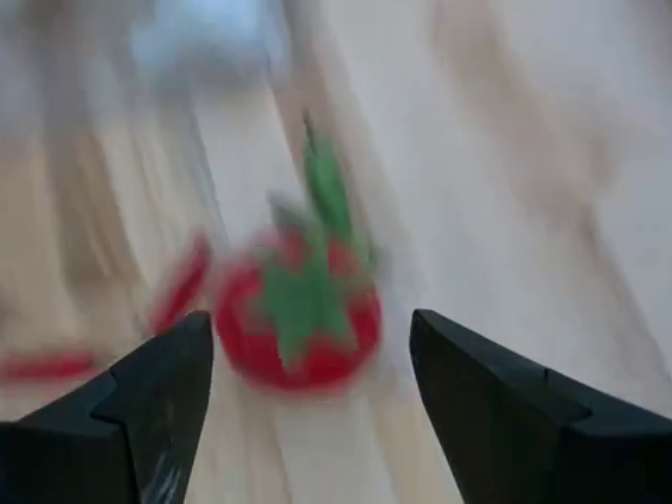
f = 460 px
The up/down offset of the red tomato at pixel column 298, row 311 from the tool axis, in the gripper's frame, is 2.1 cm down.
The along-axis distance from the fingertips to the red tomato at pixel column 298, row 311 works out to 5.0 cm.
